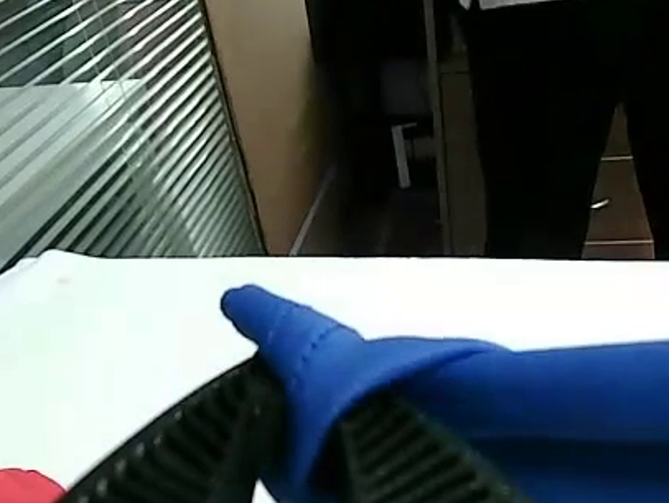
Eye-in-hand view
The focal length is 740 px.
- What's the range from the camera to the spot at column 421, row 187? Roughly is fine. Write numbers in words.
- two hundred thirty centimetres
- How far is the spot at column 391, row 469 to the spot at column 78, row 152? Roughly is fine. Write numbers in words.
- ninety-eight centimetres
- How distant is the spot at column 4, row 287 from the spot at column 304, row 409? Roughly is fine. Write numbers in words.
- seventy-two centimetres
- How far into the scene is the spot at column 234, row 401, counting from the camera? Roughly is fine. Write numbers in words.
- eleven centimetres
